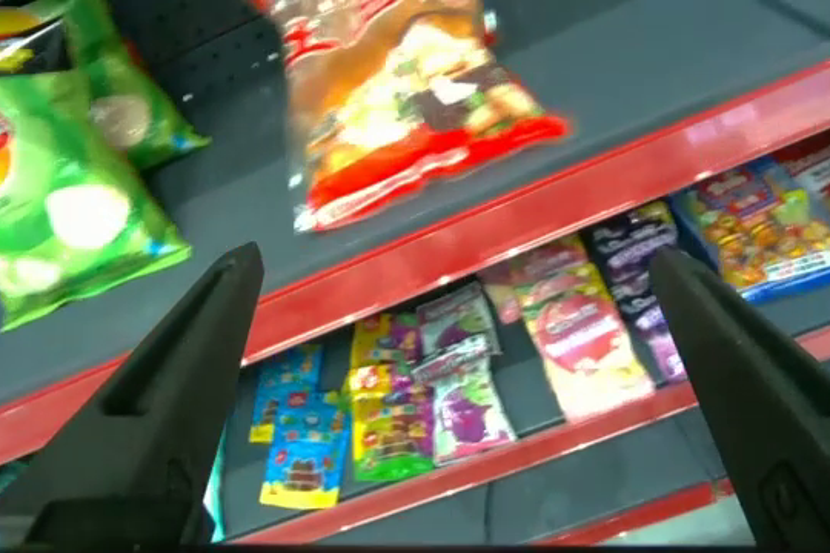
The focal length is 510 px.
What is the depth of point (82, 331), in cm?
37.0
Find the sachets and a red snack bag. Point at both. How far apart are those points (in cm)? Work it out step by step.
Sachets: pixel (454, 401), depth ≈ 66.2 cm
Red snack bag: pixel (409, 106), depth ≈ 30.9 cm
Gap in the image plane ≈ 26.5 cm
Depth gap = 66.2 - 30.9 = 35.3 cm
Distance = sqrt(gap in the image plane^2 + depth gap^2) = sqrt(26.5^2 + 35.3^2) = 44.1 cm
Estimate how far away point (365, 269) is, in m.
0.321
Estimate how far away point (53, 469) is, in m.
0.068
